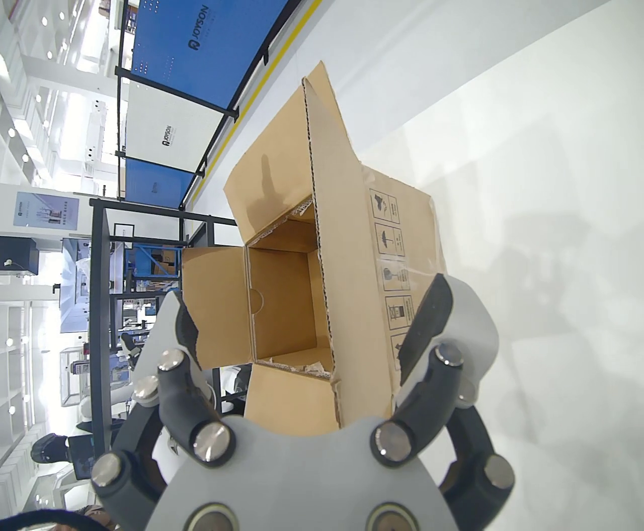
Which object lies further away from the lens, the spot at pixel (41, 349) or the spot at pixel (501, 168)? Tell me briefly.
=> The spot at pixel (41, 349) sits farther back.
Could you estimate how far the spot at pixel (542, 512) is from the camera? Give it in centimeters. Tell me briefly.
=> It's 23.3 cm away.
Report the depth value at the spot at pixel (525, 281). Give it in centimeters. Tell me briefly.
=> Roughly 26.3 cm.
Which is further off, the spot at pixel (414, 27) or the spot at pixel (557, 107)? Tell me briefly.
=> It would be the spot at pixel (414, 27).
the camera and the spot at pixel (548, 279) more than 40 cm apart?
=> no
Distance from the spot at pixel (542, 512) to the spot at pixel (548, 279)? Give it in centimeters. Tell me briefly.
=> 26.2 cm
